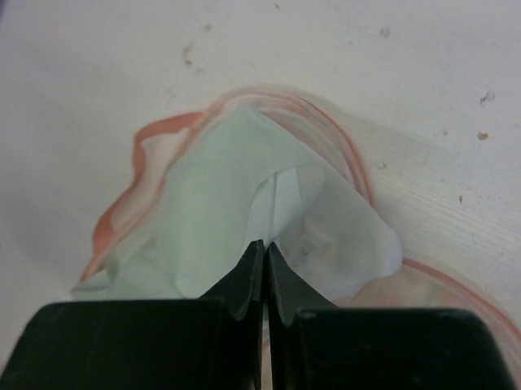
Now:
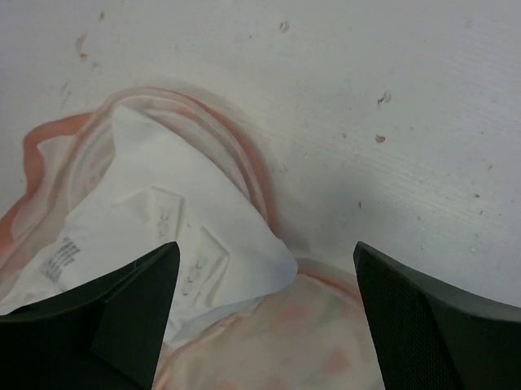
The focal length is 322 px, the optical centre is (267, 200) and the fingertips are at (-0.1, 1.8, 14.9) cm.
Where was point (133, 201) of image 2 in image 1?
[242, 192]
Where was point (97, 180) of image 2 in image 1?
[207, 172]
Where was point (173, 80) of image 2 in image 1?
[274, 83]
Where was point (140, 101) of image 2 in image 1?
[251, 100]
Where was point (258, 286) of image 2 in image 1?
[369, 271]
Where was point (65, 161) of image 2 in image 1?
[175, 155]
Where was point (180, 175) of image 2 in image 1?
[290, 168]
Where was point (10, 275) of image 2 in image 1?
[112, 263]
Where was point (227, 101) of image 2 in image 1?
[327, 101]
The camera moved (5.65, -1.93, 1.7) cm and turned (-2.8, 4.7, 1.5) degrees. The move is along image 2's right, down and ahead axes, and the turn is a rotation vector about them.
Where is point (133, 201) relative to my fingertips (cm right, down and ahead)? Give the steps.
Match in image 1: (242, 192)
Lens distortion: small
Corrected for the turn = (242, 192) rotated by (2.8, -4.7, -1.5) degrees = (215, 177)
Parallax in x = 215 - 133 = 82 px
Pixels from centre = 215 - 267 = -52 px
Depth = (focal length · move right - pixels from centre · move ahead) / parallax = (322 · 5.65 - (-52) · 1.7) / 82 = (1819.3 - (-88.4)) / 82 = 1907.7 / 82 = 23.3 cm
Right of the camera = (x - centre x) · depth / focal length = (133 - 267) · 23.3 / 322 = -9.7 cm
Down from the camera = (y - centre y) · depth / focal length = (201 - 200) · 23.3 / 322 = 0.1 cm
From the fingertips = (right, down, depth) - fingertips = (-9.7, 0.1, 23.3) - (-0.1, 1.8, 14.9) = (-9.6, -1.7, 8.4) cm
Is that point where the fingertips would close? no
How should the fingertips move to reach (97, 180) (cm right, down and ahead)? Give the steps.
Match in image 1: (207, 172)
Lens distortion: small
Corrected for the turn = (207, 172) rotated by (2.8, -4.7, -1.5) degrees = (178, 157)
Parallax in x = 178 - 97 = 81 px
Pixels from centre = 178 - 267 = -89 px
Depth = (focal length · move right - pixels from centre · move ahead) / parallax = (322 · 5.65 - (-89) · 1.7) / 81 = (1819.3 - (-151.3)) / 81 = 1970.6 / 81 = 24.3 cm
Right of the camera ≈ -13.0 cm
Down from the camera ≈ -1.5 cm
From the fingertips = (right, down, depth) - fingertips = (-13.0, -1.5, 24.3) - (-0.1, 1.8, 14.9) = (-12.9, -3.3, 9.4) cm
Is that point where the fingertips would close? no
